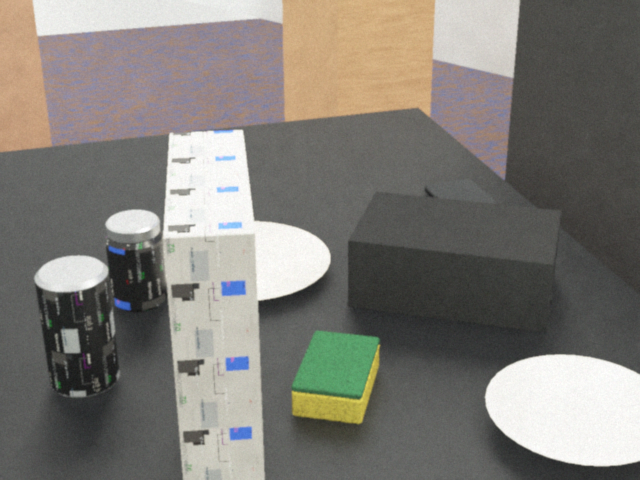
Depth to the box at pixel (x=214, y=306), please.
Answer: Roughly 27.4 inches.
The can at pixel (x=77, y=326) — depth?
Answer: 36.1 inches from the camera.
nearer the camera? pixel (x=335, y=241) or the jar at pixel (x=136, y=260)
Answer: The jar at pixel (x=136, y=260) is nearer the lens.
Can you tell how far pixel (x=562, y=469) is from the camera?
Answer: 33.8 inches, roughly.
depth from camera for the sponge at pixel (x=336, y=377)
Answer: About 36.4 inches from the camera.
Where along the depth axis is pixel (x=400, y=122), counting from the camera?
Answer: 64.3 inches from the camera.
